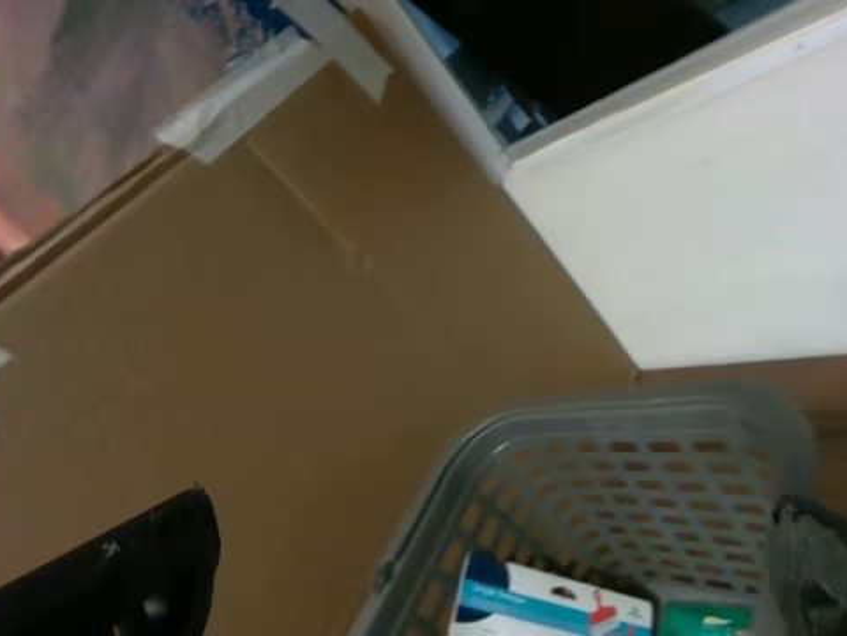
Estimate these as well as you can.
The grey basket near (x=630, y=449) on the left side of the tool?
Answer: No.
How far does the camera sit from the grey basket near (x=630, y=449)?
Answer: 44.1 centimeters.
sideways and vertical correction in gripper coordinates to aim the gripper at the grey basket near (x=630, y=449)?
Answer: Right by 10.7 centimeters, then down by 21.4 centimeters.
